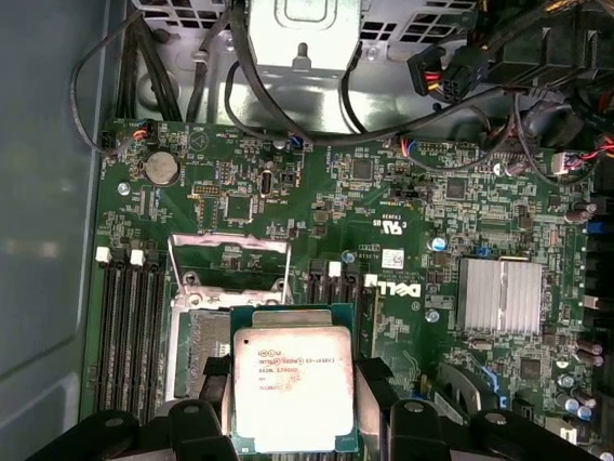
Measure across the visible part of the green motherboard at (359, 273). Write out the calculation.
True span ≈ 29.9 cm
Edges: (93, 271), (583, 275)
Span in the image = sqrt((583 - 93)^2 + (275 - 271)^2) = 490 px
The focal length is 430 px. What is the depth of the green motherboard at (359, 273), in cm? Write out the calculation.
Distance = focal length * true span / span in the image = 430 * 29.9 / 490 = 26.2 cm
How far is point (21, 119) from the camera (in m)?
0.184
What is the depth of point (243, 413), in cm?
14.6
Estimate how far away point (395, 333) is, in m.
0.259
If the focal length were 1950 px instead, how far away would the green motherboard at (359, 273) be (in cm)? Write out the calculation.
Distance = focal length * true span / span in the image = 1950 * 29.9 / 490 = 119.0 cm
